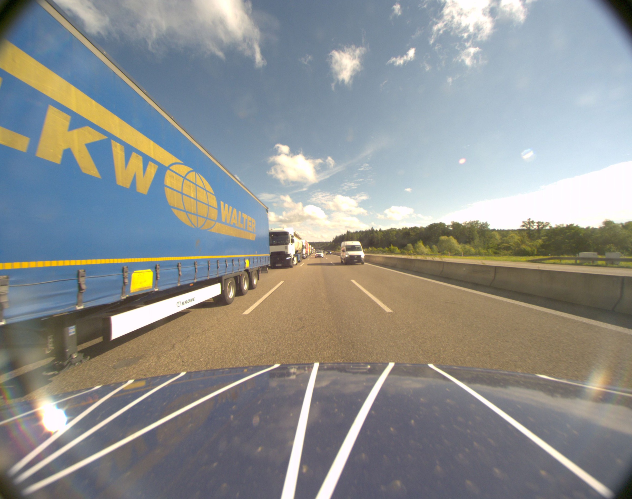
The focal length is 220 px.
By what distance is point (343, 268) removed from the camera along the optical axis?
1941 cm

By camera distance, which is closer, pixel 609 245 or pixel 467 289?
pixel 467 289

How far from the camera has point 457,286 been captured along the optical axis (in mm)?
9178

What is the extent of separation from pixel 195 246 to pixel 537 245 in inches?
2889

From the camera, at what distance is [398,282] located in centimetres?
1079

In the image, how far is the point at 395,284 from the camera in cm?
1002

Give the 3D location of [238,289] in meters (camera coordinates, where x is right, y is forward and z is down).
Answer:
(-2.68, 7.55, 1.29)

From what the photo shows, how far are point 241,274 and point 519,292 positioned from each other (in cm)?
919

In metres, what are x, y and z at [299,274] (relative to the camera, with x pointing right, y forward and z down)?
(-1.22, 15.54, 1.59)

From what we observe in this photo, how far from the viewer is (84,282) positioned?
258 cm

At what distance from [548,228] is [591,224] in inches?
278

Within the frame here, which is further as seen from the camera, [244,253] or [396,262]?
[396,262]

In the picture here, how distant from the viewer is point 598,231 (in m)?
51.0

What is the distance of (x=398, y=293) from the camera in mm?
8153

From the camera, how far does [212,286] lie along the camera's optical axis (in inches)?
236

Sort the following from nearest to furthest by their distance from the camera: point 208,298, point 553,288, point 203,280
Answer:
point 203,280
point 208,298
point 553,288

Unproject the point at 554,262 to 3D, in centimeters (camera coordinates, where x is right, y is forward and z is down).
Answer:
(2430, 2269, 104)

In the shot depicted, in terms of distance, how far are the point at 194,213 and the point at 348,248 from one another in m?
21.7

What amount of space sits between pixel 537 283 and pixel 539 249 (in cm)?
6397

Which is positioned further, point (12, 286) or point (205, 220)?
point (205, 220)

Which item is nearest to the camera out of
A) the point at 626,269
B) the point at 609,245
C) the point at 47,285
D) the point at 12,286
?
the point at 12,286

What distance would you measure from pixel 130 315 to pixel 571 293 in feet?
33.2

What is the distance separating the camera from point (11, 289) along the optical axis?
1.87 metres
